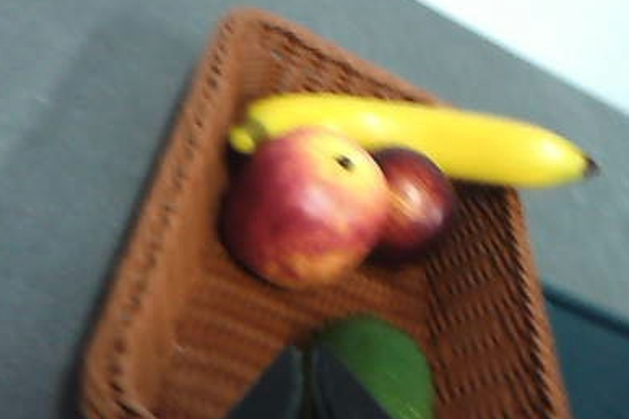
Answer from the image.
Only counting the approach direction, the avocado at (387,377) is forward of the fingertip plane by 0.126 m.
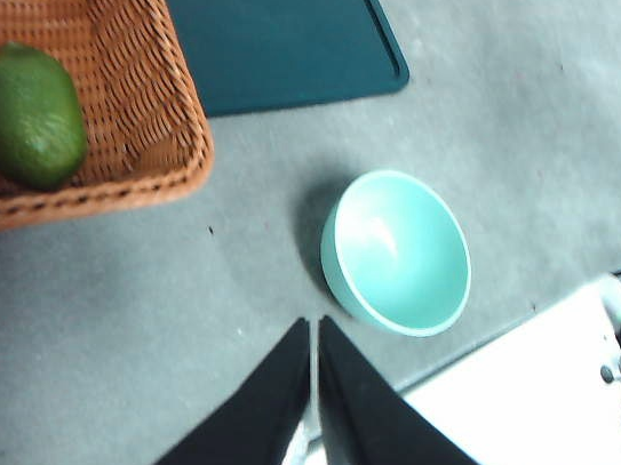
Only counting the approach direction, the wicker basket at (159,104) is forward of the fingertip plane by 0.222 m.
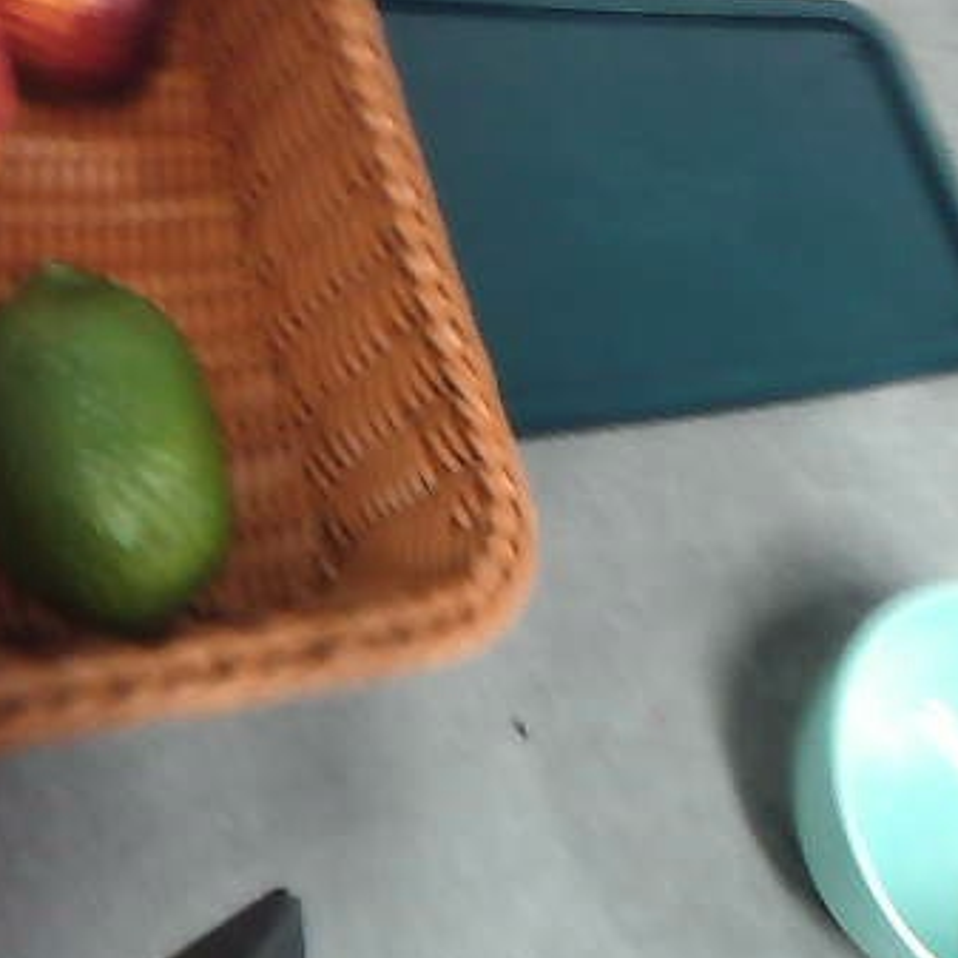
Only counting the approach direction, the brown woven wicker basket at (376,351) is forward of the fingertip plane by 0.228 m.
